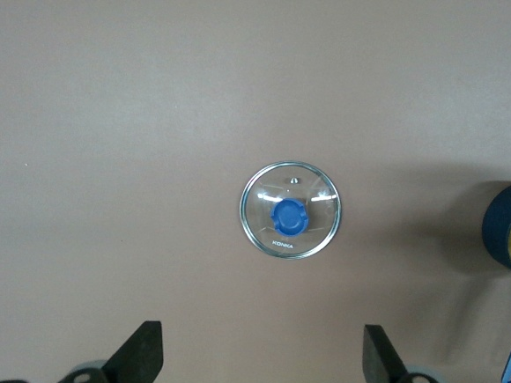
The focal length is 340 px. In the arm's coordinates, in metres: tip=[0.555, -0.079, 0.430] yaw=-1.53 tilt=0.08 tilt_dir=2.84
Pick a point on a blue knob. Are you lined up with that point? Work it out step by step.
Blue knob: at (288, 215)
Where the gripper would land: (284, 214)
Error right in the picture ≈ 0.006 m
Error up in the picture ≈ -0.001 m
Picture right, in the arm's axes = (cos(yaw), sin(yaw)) = (cos(-1.53), sin(-1.53)) = (0.041, -0.999)
Picture up, in the arm's axes = (-sin(yaw), cos(yaw)) = (0.999, 0.041)
Move = error right * picture right + error up * picture up = 0.006 * (0.041, -0.999) + (-0.001) * (0.999, 0.041) = (-0.001, -0.006) m
Goal = tip + move = (0.555, -0.079) + (-0.001, -0.006) = (0.554, -0.085) m
Distance to move = sqrt((-0.001)^2 + (-0.006)^2) = 0.006 m
Lined up (within 0.02 m)? 0.006 < 0.02, so yes
